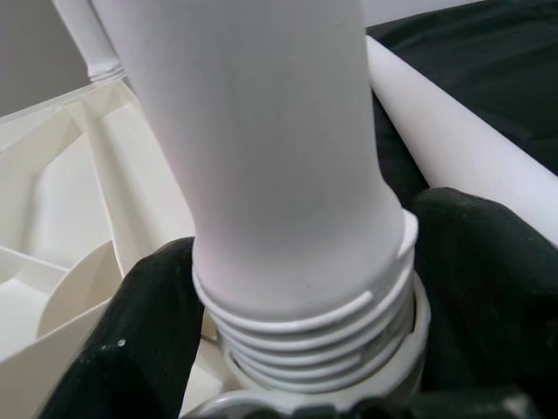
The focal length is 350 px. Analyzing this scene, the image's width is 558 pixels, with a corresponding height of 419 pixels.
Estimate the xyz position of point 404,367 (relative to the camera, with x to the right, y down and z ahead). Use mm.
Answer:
(23, 31, 67)

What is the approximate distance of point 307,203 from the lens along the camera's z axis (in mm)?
53

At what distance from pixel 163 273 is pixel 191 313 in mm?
12

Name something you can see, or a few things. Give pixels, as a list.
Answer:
- screw threads [304,335]

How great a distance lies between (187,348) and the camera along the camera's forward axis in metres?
0.076

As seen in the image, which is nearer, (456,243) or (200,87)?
(200,87)

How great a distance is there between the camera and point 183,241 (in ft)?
0.278

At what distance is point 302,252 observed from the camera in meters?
0.056

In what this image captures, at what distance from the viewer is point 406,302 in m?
0.066

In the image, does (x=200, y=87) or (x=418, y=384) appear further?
(x=418, y=384)

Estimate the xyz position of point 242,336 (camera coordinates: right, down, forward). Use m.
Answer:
(-0.007, 0.023, 0.063)

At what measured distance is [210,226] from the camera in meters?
0.058

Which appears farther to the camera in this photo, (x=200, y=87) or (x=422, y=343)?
(x=422, y=343)

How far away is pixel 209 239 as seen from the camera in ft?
0.197

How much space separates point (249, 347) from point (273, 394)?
0.012 m

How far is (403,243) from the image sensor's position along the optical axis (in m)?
0.064

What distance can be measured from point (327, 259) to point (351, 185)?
1.2 cm

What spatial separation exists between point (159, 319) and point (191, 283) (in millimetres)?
12
